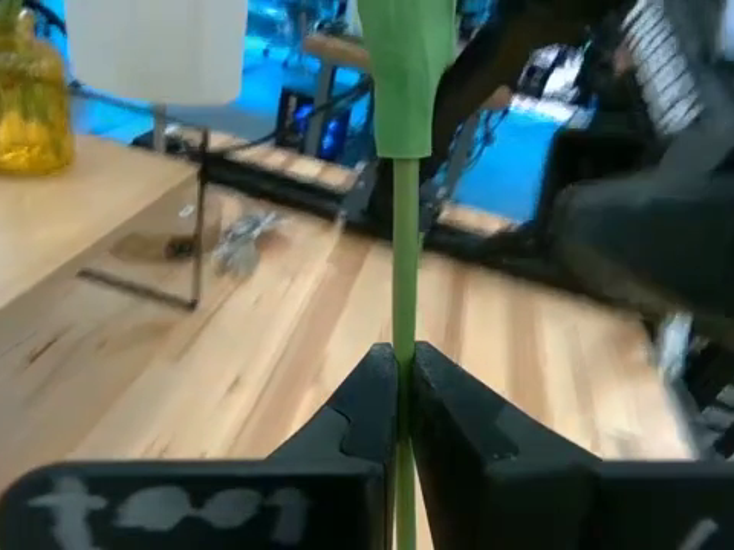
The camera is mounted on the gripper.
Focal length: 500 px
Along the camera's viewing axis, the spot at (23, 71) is twelve inches out.
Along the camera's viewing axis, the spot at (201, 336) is eighteen inches out.
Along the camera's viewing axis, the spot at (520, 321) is twenty-three inches out.
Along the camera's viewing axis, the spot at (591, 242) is four inches out.
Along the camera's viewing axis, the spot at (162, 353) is seventeen inches out.
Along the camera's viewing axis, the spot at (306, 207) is twenty-seven inches out.
